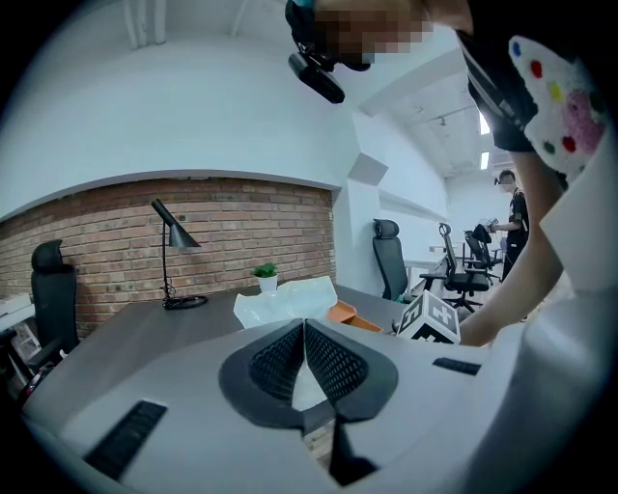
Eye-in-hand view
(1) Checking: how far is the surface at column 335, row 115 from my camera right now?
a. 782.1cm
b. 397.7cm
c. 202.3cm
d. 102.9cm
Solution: d
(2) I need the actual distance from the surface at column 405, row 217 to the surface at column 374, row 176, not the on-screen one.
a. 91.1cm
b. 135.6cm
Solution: b
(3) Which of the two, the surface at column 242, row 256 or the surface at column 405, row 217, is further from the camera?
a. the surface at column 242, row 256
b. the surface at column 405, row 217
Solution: b
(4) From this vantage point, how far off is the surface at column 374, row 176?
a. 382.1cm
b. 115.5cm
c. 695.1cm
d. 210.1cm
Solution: b
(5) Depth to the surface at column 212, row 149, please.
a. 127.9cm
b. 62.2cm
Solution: b
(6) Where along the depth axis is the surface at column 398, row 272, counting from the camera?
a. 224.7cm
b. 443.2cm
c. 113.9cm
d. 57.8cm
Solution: c
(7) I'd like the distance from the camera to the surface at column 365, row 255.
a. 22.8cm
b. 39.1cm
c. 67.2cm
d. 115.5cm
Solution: d
